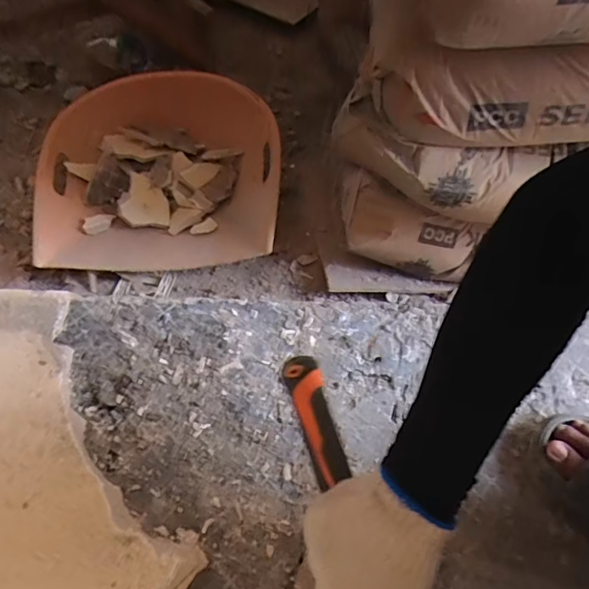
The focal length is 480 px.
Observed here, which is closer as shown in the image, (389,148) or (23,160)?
(389,148)

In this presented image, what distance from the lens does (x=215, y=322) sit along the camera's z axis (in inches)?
24.77

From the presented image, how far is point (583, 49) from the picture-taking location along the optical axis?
0.444m

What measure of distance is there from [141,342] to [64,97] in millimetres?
812

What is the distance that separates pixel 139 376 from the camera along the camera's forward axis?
1.916ft

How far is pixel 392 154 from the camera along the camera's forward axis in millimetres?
563

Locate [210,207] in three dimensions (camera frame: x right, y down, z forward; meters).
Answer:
(-0.145, -0.151, 0.832)

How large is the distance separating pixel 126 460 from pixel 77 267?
0.342 m

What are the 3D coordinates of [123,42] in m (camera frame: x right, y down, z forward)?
(-0.380, -0.559, 1.066)

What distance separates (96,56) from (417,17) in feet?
2.953

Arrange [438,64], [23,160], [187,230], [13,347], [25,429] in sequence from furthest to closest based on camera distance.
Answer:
[23,160]
[187,230]
[13,347]
[25,429]
[438,64]

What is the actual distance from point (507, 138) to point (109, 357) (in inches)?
21.16

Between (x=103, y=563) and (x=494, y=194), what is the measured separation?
0.578 m

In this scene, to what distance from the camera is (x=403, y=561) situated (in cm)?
35.1

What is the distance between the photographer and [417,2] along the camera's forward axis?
42.9 cm

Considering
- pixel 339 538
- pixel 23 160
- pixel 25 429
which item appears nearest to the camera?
pixel 339 538

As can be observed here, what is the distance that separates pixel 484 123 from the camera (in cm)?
51.3

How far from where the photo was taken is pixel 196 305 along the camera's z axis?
0.645 meters

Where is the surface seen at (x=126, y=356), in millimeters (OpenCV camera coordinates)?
(-210, 78, 599)

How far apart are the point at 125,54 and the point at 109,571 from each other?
1.044 metres

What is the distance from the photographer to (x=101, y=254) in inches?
30.24

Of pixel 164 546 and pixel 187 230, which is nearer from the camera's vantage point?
pixel 164 546
